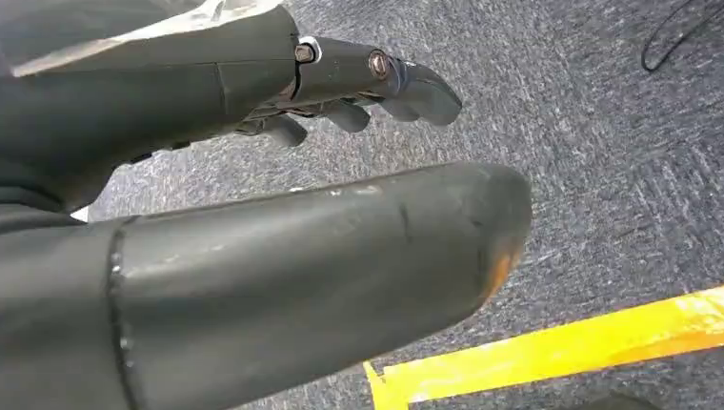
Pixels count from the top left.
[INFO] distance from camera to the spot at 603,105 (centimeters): 57.5
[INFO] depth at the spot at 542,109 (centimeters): 61.9
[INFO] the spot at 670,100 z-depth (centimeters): 53.4
